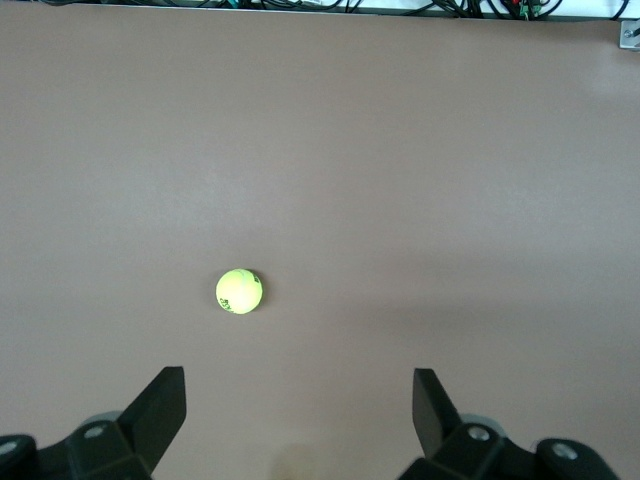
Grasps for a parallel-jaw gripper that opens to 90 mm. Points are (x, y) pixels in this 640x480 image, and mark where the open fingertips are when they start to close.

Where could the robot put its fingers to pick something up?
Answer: [[224, 267], [259, 311]]

